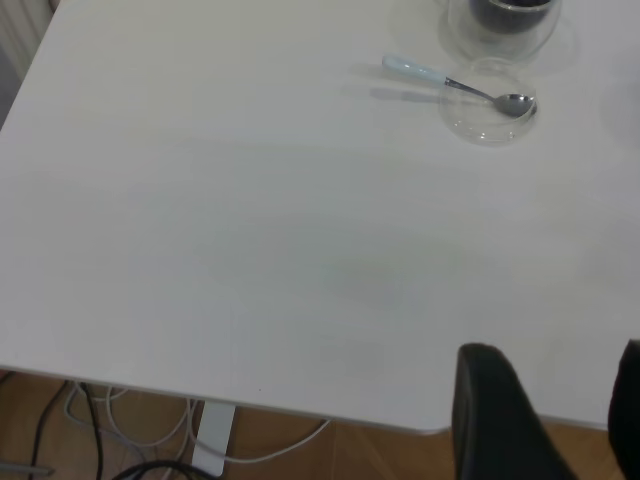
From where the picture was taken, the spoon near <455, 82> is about 0.579 meters away.
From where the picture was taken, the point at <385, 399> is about 0.460 meters away.
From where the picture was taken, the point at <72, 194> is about 0.526 meters away.
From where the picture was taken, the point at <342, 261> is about 0.506 meters away.
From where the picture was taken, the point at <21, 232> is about 0.510 meters away.
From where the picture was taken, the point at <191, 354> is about 0.471 meters away.
